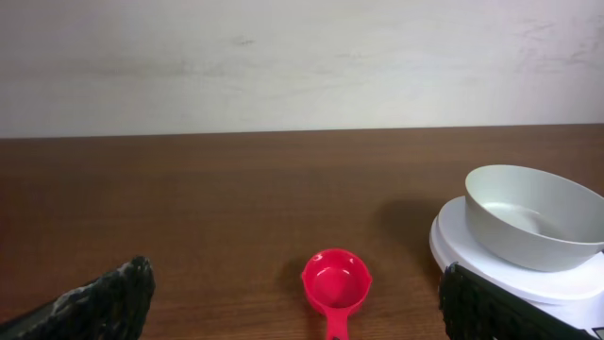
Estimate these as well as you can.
- How far apart are point column 58, row 200 and point column 421, row 147 in real space, point to point in millimeters?
- I'd say 574 millimetres.
- Which is the far one, point column 440, row 197 or point column 470, row 214?
- Point column 440, row 197 is farther.
- please estimate depth for point column 63, row 127
(Unit: millimeters)
- It's about 592 millimetres away.
